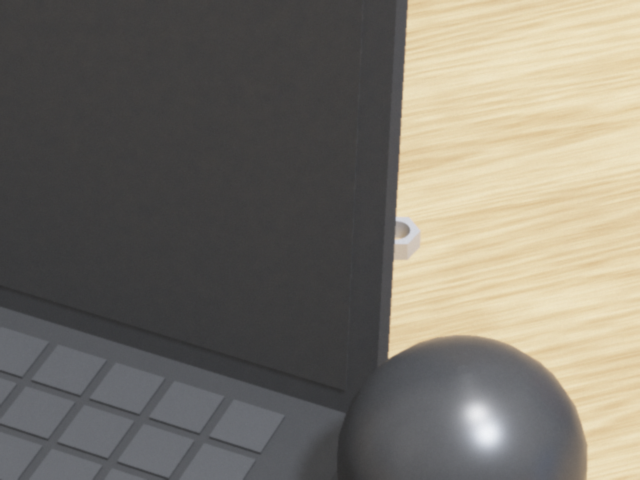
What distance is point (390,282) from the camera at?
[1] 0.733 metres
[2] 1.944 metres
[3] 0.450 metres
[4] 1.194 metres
[1] 0.733 metres
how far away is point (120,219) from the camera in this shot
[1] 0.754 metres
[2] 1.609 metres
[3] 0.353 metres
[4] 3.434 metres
[1] 0.754 metres
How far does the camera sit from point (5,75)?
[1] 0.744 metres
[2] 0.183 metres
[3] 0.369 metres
[1] 0.744 metres
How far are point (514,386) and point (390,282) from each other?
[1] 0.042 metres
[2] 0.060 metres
[2] 0.060 metres
